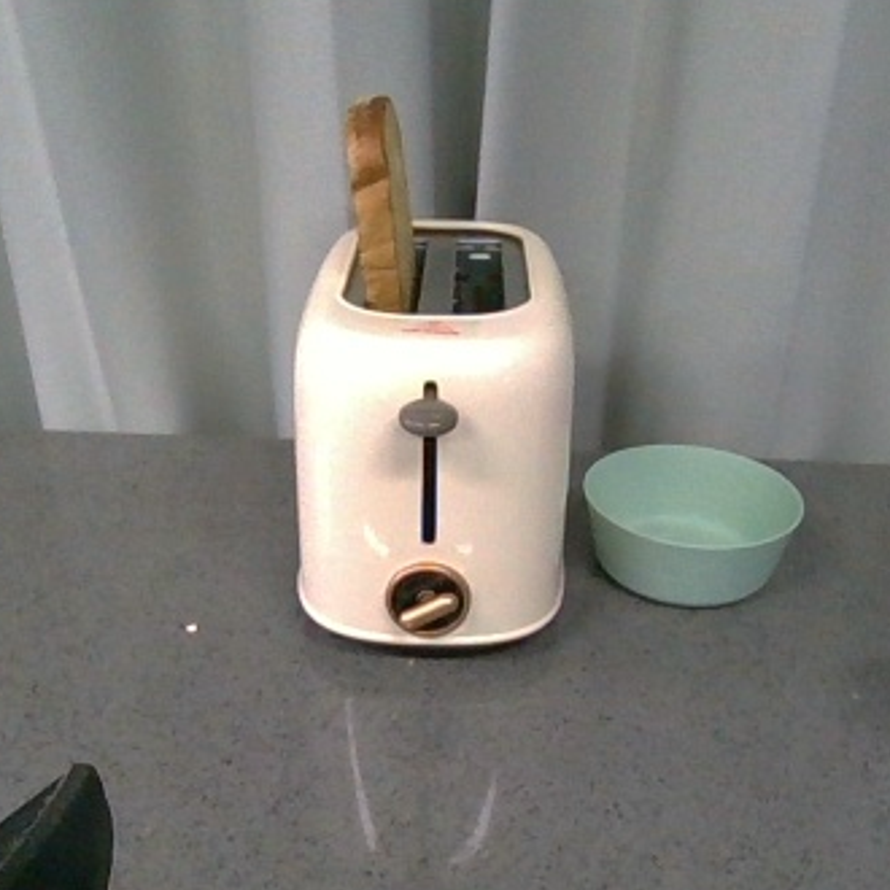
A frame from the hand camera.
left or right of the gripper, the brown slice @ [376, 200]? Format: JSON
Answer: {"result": "left"}
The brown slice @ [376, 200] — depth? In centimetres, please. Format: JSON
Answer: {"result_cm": 49.0}
